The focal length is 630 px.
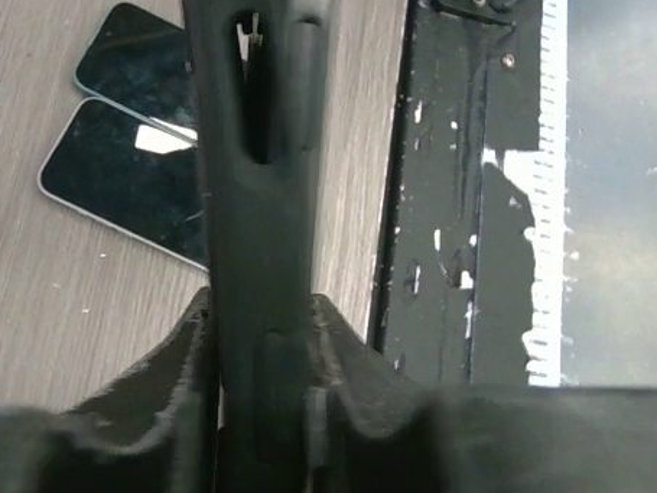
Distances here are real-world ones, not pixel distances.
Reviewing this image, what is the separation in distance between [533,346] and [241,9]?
0.40 metres

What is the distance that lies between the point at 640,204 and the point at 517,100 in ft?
0.40

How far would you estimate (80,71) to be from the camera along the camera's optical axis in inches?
15.07

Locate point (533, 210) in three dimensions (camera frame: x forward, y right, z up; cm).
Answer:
(46.4, 14.7, 2.7)

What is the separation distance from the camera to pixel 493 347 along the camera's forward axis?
1.412ft

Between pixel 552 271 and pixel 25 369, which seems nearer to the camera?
pixel 25 369

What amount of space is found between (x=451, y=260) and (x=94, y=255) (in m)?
0.24

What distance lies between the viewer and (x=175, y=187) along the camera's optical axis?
1.266ft

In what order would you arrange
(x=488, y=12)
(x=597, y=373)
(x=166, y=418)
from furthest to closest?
(x=488, y=12) > (x=597, y=373) > (x=166, y=418)

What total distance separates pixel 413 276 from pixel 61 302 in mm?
226

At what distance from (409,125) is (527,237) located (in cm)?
11.7

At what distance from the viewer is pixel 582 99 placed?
500 millimetres

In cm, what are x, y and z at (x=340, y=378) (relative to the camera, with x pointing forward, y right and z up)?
(9.1, 0.1, -1.9)

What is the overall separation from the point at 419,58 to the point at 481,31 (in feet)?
0.20

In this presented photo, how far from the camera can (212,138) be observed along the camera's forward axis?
80 mm

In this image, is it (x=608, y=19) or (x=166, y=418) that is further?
(x=608, y=19)

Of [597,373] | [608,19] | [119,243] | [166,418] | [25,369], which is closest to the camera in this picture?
[166,418]

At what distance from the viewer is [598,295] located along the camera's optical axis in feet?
1.52

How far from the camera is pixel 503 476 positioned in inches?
1.52

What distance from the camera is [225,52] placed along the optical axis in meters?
0.08

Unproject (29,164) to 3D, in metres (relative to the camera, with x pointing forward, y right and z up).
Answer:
(0.370, -0.185, 0.051)

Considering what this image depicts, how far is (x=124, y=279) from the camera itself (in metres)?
0.37
